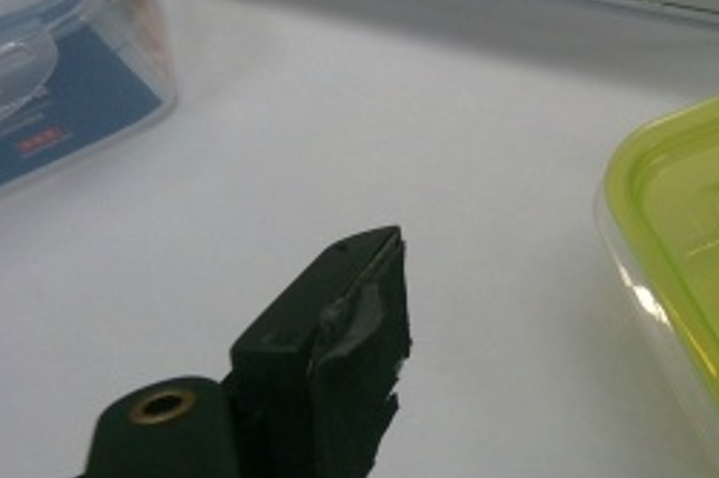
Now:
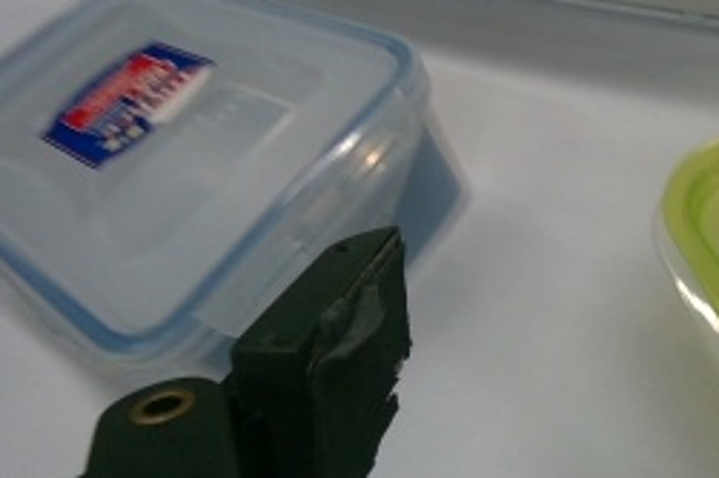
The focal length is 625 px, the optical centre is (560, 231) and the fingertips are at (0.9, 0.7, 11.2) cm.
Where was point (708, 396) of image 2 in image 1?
[647, 381]
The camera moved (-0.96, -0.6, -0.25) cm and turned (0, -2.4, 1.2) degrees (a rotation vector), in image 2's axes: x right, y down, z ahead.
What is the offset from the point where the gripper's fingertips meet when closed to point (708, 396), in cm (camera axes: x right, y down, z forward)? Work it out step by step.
Match in image 1: (647, 381)
Lens distortion: small
Without the rotation = (647, 381) rotated by (0, 2.4, -1.2) degrees = (677, 380)
Shift in x = 677 - 708 = -31 px
Pixels from centre = 677 - 560 = 117 px
Depth = (focal length * move right - pixels from centre * move ahead) / shift = (625 * (-0.96) - 117 * (-0.25)) / (-31) = (-600 - (-29.25)) / (-31) = -570.75 / (-31) = 18.4 cm
Right of the camera = (x - centre x) * depth / focal length = (708 - 560) * 18.4 / 625 = 4.4 cm
Down from the camera = (y - centre y) * depth / focal length = (396 - 231) * 18.4 / 625 = 4.9 cm
Offset = (right, down, depth) - fingertips = (4.4, 4.9, 18.4) - (0.9, 0.7, 11.2) = (3.5, 4.2, 7.2) cm
Between the fingers? no
